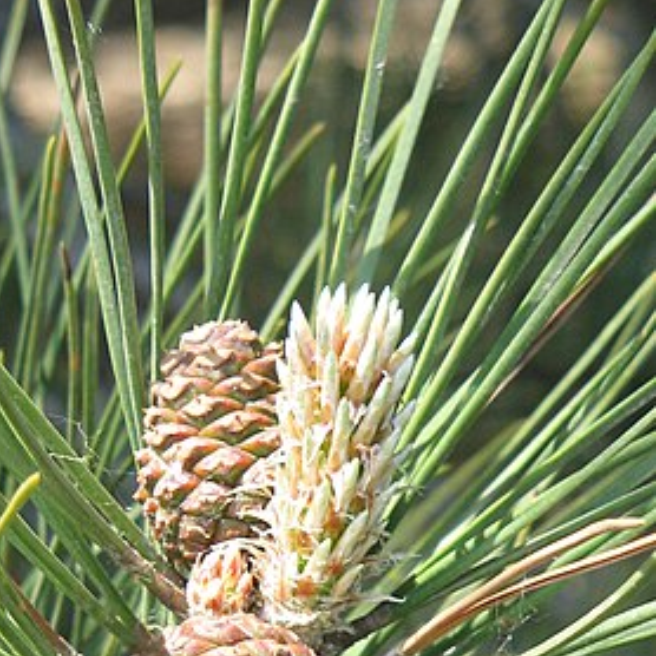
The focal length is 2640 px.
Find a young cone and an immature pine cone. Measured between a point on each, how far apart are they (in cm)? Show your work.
Young cone: pixel (333, 456), depth: about 36.7 cm
Immature pine cone: pixel (208, 440), depth: about 38.8 cm
Offset across the image: about 1.7 cm
Depth offset = 38.8 - 36.7 = 2.1 cm
Straight-line distance = sqrt(offset across the image^2 + depth offset^2) = sqrt(1.7^2 + 2.1^2) = 2.7 cm
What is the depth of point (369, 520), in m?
0.369
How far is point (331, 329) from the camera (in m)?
0.369
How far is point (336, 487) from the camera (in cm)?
36.5
